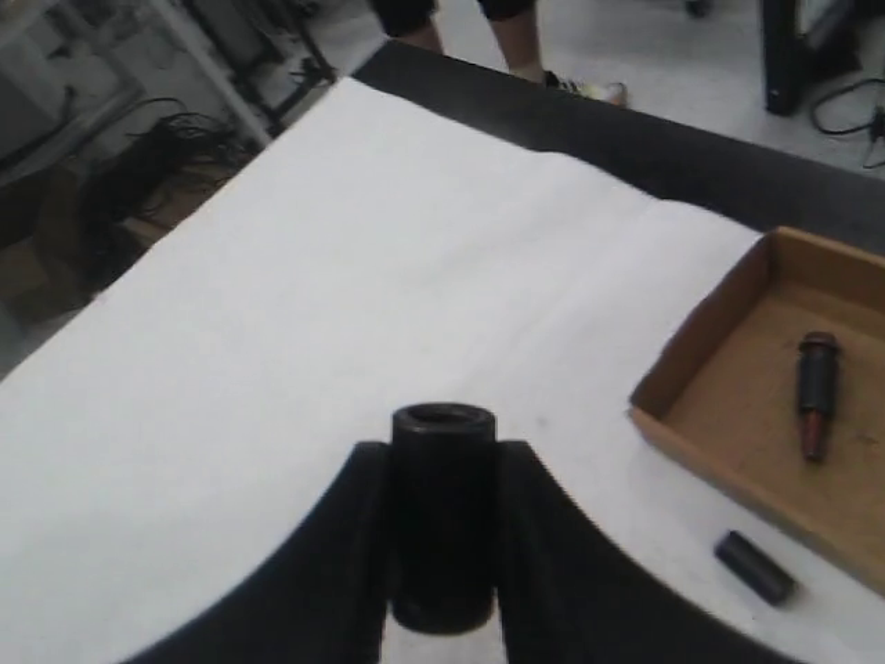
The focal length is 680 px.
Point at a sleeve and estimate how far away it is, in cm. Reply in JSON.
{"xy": [443, 531], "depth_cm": 10.4}
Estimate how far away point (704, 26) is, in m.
1.633
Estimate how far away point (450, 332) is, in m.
0.496
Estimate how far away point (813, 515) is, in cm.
34.3
